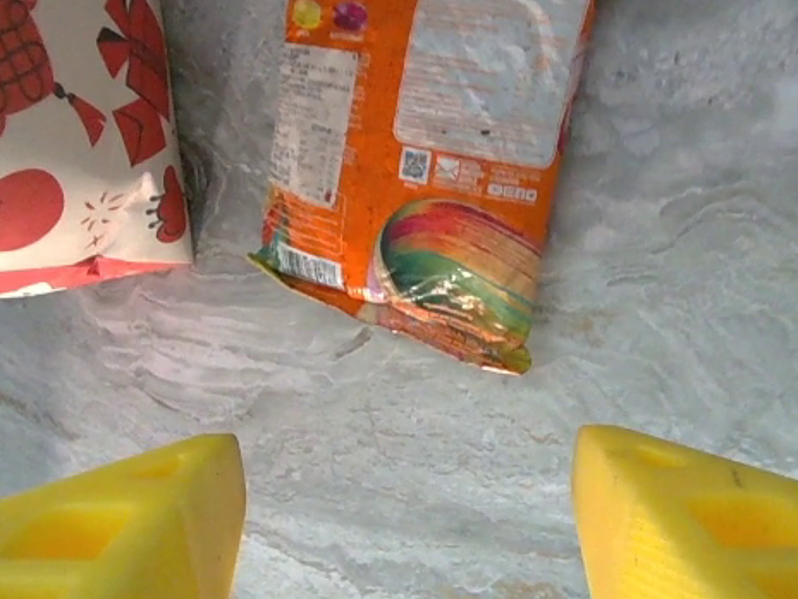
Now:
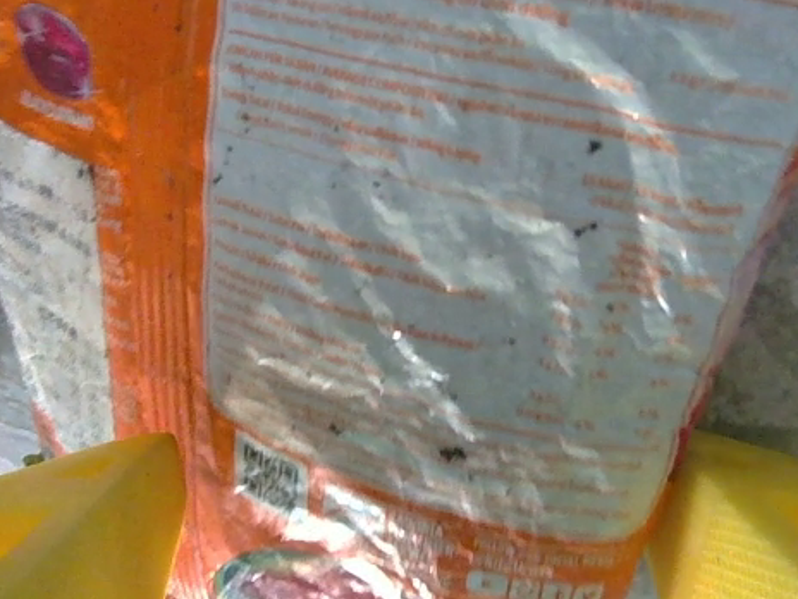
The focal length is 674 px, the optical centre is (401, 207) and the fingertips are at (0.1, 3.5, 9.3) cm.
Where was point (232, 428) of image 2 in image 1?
[402, 146]
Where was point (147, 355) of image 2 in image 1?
[367, 127]
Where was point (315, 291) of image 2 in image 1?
[442, 79]
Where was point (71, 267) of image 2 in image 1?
[336, 100]
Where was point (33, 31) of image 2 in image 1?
[341, 11]
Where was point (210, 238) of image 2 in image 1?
[406, 68]
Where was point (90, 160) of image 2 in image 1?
[359, 51]
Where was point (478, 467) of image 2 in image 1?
[494, 136]
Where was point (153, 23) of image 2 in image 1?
[395, 1]
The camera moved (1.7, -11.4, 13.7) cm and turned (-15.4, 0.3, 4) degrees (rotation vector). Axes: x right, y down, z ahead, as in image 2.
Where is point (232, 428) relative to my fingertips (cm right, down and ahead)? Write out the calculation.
In image 1: (402, 146)
Lens distortion: small
Corrected for the turn = (402, 146) rotated by (15.4, -0.3, -4) degrees = (387, -46)
Shift in y = -46 - 428 = -474 px
Pixels from centre = -46 - 207 = -253 px
Depth = (focal length * move down - pixels from centre * move ahead) / shift = (674 * (-11.4) - (-253) * 13.7) / (-474) = (-7683.6 - (-3466.1)) / (-474) = -4217.5 / (-474) = 8.9 cm
Right of the camera = (x - centre x) * depth / focal length = (232 - 401) * 8.9 / 674 = -2.2 cm
Down from the camera = (y - centre y) * depth / focal length = (428 - 207) * 8.9 / 674 = 2.9 cm
Offset = (right, down, depth) - fingertips = (-2.2, 2.9, 8.9) - (0.1, 3.5, 9.3) = (-2.3, -0.6, -0.4) cm
Between the fingers? maybe
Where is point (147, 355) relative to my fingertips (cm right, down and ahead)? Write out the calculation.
In image 1: (367, 127)
Lens distortion: small
Corrected for the turn = (367, 127) rotated by (15.4, -0.3, -4) degrees = (348, -65)
Shift in y = -65 - 355 = -420 px
Pixels from centre = -65 - 207 = -272 px
Depth = (focal length * move down - pixels from centre * move ahead) / shift = (674 * (-11.4) - (-272) * 13.7) / (-420) = (-7683.6 - (-3726.4)) / (-420) = -3957.2 / (-420) = 9.4 cm
Right of the camera = (x - centre x) * depth / focal length = (147 - 401) * 9.4 / 674 = -3.5 cm
Down from the camera = (y - centre y) * depth / focal length = (355 - 207) * 9.4 / 674 = 2.1 cm
Offset = (right, down, depth) - fingertips = (-3.5, 2.1, 9.4) - (0.1, 3.5, 9.3) = (-3.6, -1.4, 0.1) cm
Between the fingers? maybe
